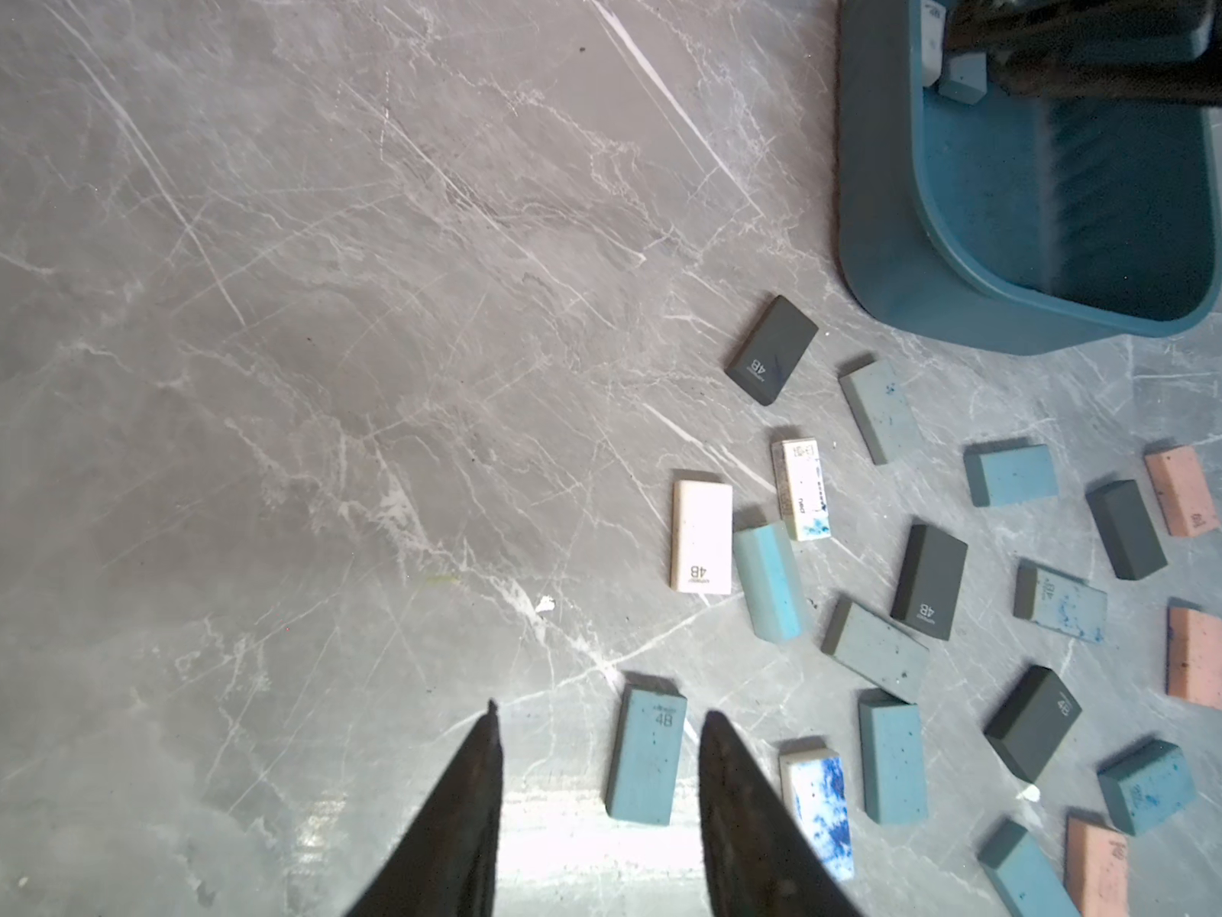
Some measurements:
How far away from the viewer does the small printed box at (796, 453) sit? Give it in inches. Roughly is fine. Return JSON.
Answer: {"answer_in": 9}
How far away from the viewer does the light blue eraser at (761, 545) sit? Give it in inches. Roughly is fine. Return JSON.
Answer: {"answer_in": 9}
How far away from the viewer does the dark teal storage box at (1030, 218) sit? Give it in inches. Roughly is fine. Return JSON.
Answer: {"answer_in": 12}
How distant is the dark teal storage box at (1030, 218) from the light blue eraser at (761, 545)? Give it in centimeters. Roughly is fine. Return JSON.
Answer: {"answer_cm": 25}
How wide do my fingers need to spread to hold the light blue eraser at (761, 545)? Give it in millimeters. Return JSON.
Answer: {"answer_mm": 24}
